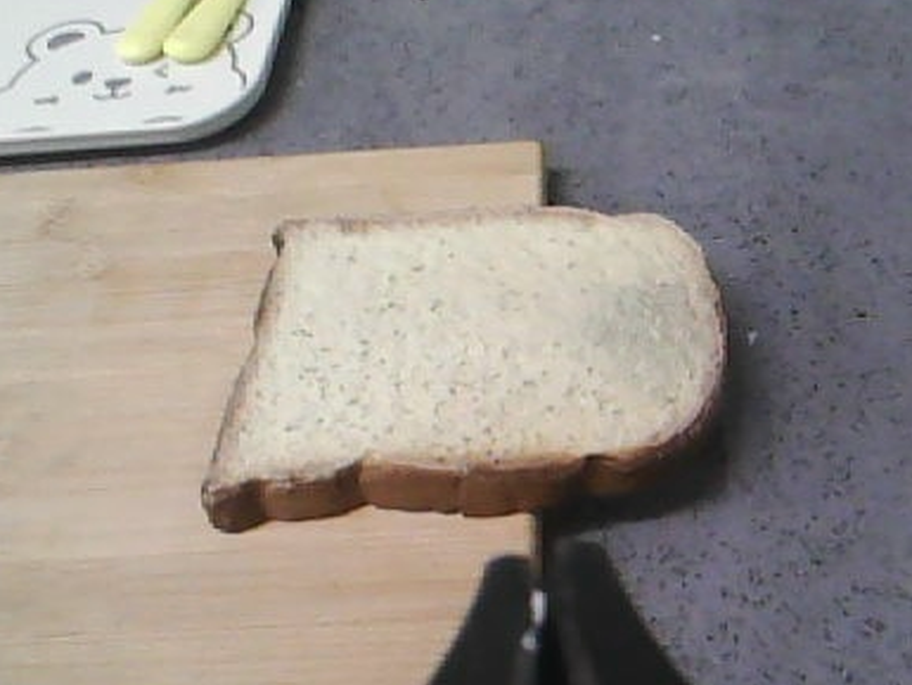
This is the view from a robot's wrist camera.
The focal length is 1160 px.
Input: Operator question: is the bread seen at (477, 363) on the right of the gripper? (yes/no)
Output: No
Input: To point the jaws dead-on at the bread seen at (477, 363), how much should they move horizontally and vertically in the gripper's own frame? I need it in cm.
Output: Left 2.1 cm, down 5.4 cm
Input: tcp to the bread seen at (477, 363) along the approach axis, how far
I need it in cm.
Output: Around 19.9 cm
